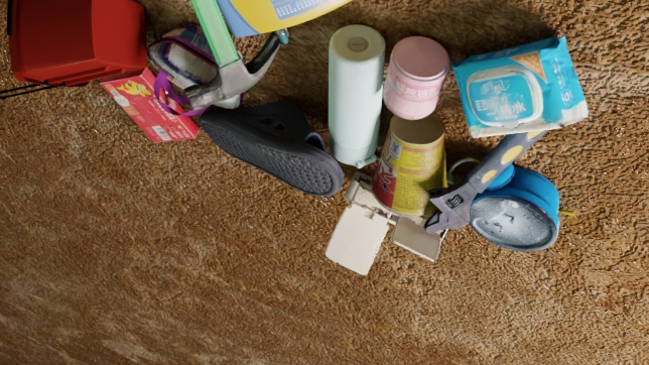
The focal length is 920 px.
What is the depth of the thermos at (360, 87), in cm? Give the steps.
Edge pixels: (356, 23), (356, 168)
True size across the view ≈ 17.6 cm
Size in the image = 168 − 23 = 145 px
Distance = focal length × true size / size in the image = 920 × 17.6 / 145 = 111.7 cm
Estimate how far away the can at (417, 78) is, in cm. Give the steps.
Edge pixels: (427, 37), (400, 117)
True size across the view ≈ 9.7 cm
Size in the image = √((427 − 400)² + (117 − 37)²) = 84 px
Distance = focal length × true size / size in the image = 920 × 9.7 / 84 = 106.2 cm
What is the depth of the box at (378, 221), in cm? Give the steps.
Edge pixels: (342, 212), (436, 259)
True size across the view ≈ 13.8 cm
Size in the image = √((436 − 342)² + (259 − 212)²) = 105 px
Distance = focal length × true size / size in the image = 920 × 13.8 / 105 = 120.9 cm
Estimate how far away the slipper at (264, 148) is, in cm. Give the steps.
Edge pixels: (202, 113), (343, 184)
True size across the view ≈ 21.2 cm
Size in the image = √((343 − 202)² + (184 − 113)²) = 158 px
Distance = focal length × true size / size in the image = 920 × 21.2 / 158 = 123.4 cm
